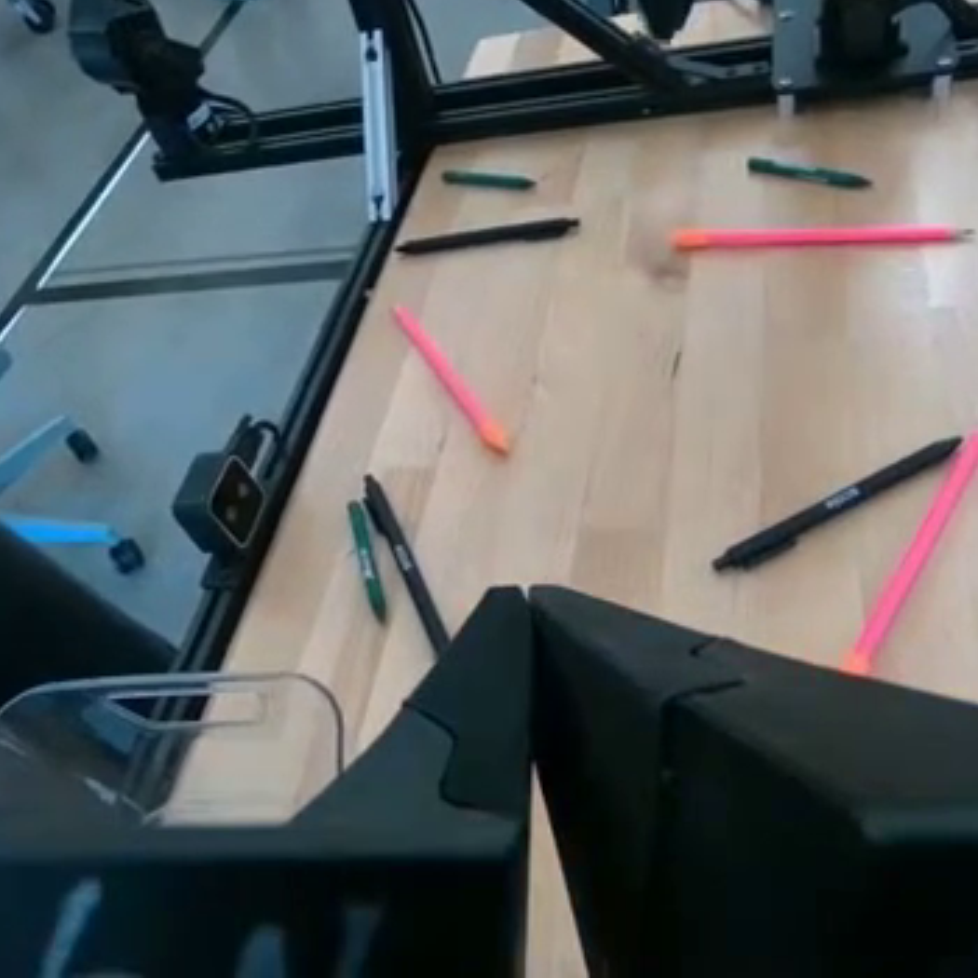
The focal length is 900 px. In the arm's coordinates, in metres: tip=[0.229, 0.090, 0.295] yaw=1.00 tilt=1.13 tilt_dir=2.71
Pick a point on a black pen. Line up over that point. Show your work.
Black pen: pixel (778, 535)
Where the gripper would land: below the picture
Offset right in the picture ≈ 0.068 m
Offset up in the picture ≈ 0.225 m
Picture right, in the arm's axes = (cos(yaw), sin(yaw)) = (cos(1.00), sin(1.00)) = (0.540, 0.841)
Picture up, in the arm's axes = (-sin(yaw), cos(yaw)) = (-0.841, 0.540)
Move = offset right × picture right + offset up × picture up = 0.068 × (0.540, 0.841) + 0.225 × (-0.841, 0.540) = (-0.153, 0.179) m
Target = tip + move = (0.229, 0.090) + (-0.153, 0.179) = (0.076, 0.269) m
Length of the move = √((-0.153)² + 0.179²) = 0.235 m
Lined up already (within 0.02 m)? 0.235 ≥ 0.02, so no
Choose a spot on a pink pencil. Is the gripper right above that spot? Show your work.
Pink pencil: pixel (976, 442)
Where the gripper would land: below the picture
Offset right in the picture ≈ 0.178 m
Offset up in the picture ≈ 0.264 m
Picture right, in the arm's axes = (cos(yaw), sin(yaw)) = (cos(1.00), sin(1.00)) = (0.540, 0.841)
Picture up, in the arm's axes = (-sin(yaw), cos(yaw)) = (-0.841, 0.540)
Move = offset right × picture right + offset up × picture up = 0.178 × (0.540, 0.841) + 0.264 × (-0.841, 0.540) = (-0.126, 0.292) m
Target = tip + move = (0.229, 0.090) + (-0.126, 0.292) = (0.103, 0.382) m
Length of the move = √((-0.126)² + 0.292²) = 0.318 m
Lined up (within 0.02 m)? 0.318 ≥ 0.02, so no
